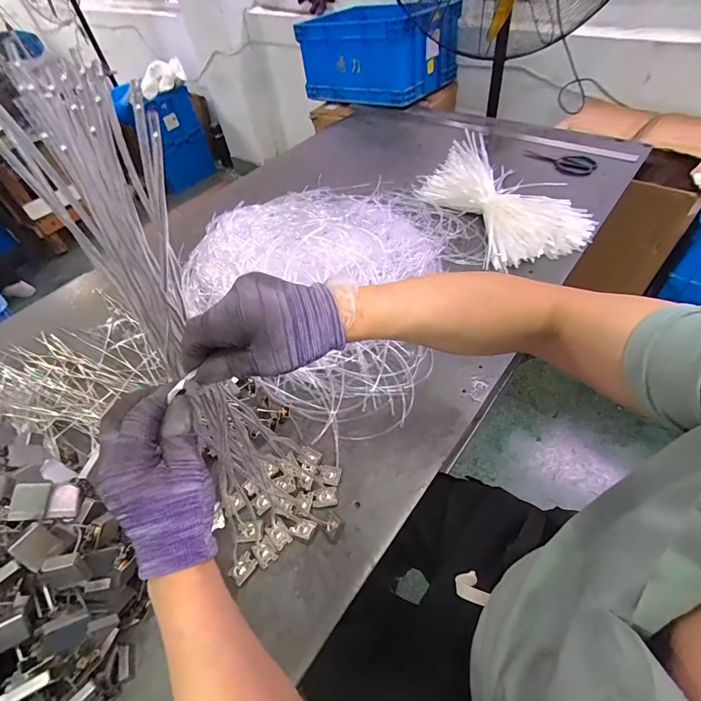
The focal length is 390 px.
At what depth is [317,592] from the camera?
503 millimetres

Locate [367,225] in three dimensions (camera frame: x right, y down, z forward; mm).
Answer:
(37, -265, 822)

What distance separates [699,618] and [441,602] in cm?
38.0

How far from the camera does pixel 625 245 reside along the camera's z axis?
1.092m

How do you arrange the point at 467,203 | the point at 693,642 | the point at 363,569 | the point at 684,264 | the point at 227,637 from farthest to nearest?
1. the point at 684,264
2. the point at 467,203
3. the point at 363,569
4. the point at 227,637
5. the point at 693,642

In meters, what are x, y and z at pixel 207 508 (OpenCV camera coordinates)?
(-0.103, 0.114, 0.279)

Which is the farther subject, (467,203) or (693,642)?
(467,203)

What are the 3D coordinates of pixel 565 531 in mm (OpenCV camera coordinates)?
(201, 169, 360)

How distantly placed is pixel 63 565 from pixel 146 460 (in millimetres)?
164

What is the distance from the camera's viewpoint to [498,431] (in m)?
1.398

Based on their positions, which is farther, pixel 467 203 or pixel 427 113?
pixel 427 113

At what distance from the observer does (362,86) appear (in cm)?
146.8

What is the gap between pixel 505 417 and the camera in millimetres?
1420

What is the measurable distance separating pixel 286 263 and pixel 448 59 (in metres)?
1.235

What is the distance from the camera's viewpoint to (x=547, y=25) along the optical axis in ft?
4.421

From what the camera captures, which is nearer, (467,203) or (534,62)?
(467,203)

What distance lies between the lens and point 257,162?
261.9 cm

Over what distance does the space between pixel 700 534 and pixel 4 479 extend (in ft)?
1.656

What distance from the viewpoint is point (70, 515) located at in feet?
1.219

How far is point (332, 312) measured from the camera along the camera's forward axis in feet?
0.973

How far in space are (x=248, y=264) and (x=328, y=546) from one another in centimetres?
50.9

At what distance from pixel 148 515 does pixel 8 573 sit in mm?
212

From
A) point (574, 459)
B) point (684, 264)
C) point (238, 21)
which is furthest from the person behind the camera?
point (238, 21)
